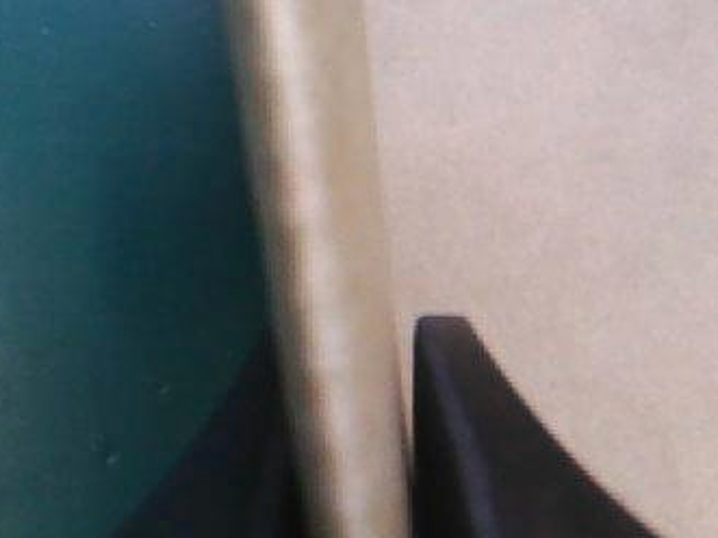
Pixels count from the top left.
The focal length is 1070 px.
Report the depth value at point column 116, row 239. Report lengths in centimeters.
16.0 cm.
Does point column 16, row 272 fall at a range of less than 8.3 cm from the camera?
No.
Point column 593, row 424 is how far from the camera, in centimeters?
17.1 cm.
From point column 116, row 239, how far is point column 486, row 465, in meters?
0.087 m.
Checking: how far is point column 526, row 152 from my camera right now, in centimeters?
15.9 cm.
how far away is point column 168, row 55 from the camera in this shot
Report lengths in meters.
0.153 m.
